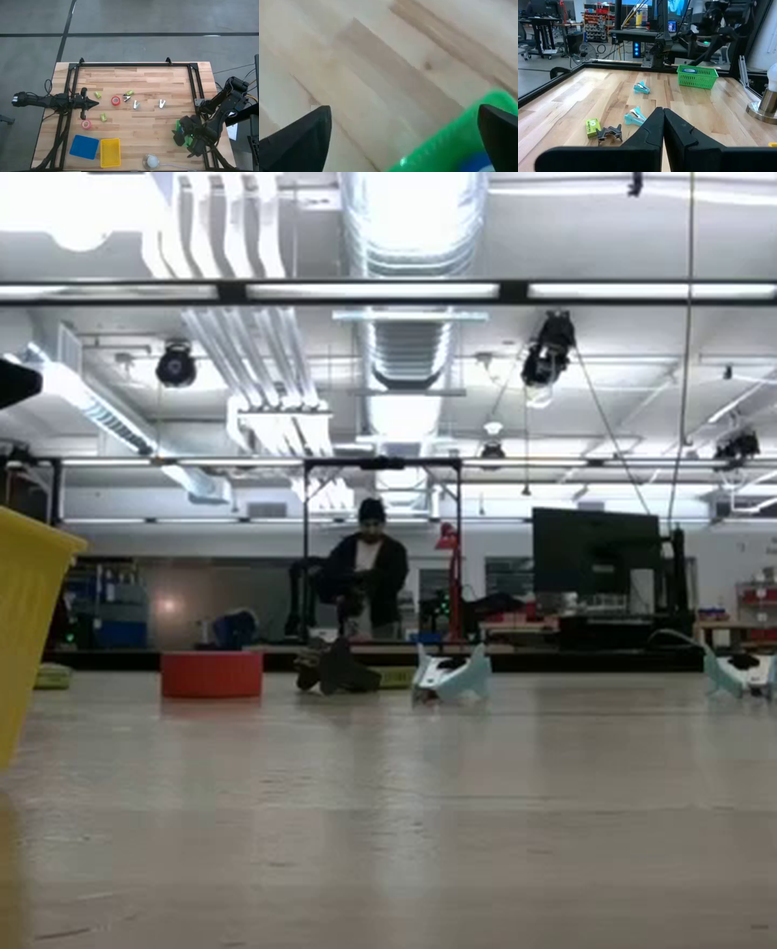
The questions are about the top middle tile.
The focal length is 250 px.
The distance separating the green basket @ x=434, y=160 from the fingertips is 12.9cm.
